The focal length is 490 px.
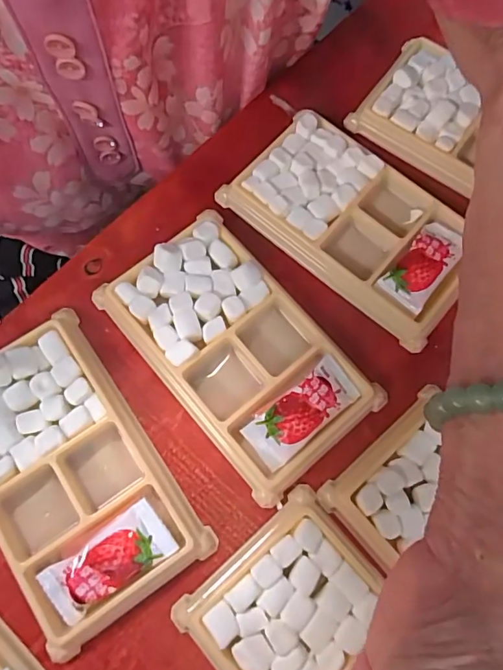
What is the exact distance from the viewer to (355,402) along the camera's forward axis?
0.789ft

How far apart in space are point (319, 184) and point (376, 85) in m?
0.084

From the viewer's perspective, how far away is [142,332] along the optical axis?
0.797 feet

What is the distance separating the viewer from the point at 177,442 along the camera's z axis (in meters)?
0.237

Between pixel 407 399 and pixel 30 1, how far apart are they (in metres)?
0.238

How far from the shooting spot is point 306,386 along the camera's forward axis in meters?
0.231

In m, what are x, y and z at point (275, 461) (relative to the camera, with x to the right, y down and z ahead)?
(0.011, 0.059, 0.231)

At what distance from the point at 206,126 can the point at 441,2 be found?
0.138 metres

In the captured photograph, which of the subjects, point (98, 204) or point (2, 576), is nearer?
point (2, 576)

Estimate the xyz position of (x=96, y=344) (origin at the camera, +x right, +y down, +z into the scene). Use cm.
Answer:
(-7.9, 0.5, 25.1)

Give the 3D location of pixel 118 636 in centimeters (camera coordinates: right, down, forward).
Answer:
(-5.8, 13.0, 21.2)

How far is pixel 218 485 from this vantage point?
23.2cm

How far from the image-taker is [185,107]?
28.2 cm

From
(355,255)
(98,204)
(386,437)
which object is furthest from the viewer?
(98,204)

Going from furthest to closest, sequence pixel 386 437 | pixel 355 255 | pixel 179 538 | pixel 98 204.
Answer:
pixel 98 204
pixel 355 255
pixel 386 437
pixel 179 538

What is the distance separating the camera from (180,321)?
0.796 feet

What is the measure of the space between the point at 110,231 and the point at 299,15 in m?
0.157

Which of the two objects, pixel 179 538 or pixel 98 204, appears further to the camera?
pixel 98 204

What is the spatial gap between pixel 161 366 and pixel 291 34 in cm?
20.5

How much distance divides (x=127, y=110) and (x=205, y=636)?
0.255 m

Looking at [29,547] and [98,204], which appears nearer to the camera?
[29,547]

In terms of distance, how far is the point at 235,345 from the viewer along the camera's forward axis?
0.796 ft

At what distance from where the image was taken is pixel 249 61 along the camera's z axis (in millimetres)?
269
